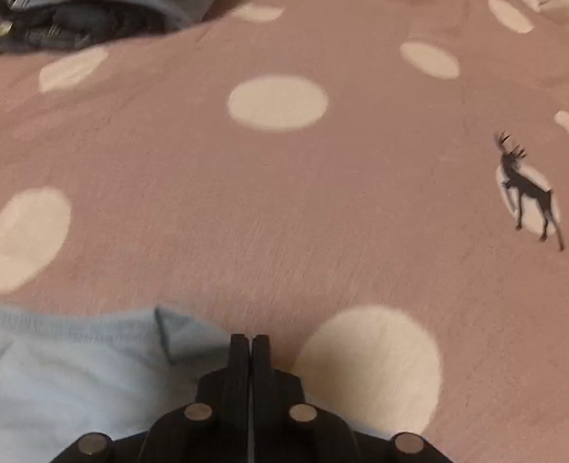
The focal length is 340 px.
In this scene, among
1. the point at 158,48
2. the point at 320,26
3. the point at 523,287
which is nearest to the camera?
the point at 523,287

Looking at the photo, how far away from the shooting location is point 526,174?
0.220 metres

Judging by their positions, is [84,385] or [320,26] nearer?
[84,385]

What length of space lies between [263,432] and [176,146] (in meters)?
0.171

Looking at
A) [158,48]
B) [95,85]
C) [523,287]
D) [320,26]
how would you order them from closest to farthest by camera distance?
1. [523,287]
2. [95,85]
3. [158,48]
4. [320,26]

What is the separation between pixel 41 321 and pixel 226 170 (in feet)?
0.410

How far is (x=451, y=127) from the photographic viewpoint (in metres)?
0.236

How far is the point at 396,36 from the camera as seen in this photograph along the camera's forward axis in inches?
12.42

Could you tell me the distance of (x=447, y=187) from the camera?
197 mm

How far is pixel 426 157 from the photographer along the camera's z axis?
211mm

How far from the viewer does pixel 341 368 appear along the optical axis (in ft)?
0.432

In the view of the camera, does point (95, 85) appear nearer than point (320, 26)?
Yes

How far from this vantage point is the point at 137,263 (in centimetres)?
15.0

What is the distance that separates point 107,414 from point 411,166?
0.687 ft

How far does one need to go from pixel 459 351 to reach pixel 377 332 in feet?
0.146

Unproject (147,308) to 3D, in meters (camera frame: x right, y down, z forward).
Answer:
(-0.060, 0.033, 0.137)

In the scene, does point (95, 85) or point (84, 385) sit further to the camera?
point (95, 85)

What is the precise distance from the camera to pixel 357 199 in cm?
18.3

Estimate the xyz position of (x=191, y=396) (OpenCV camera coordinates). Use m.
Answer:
(-0.034, 0.061, 0.112)

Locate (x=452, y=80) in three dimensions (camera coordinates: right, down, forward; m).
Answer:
(0.167, -0.149, 0.282)

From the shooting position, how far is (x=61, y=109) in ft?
0.697

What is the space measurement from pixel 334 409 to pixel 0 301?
6.74 inches

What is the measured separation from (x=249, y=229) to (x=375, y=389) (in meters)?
0.094
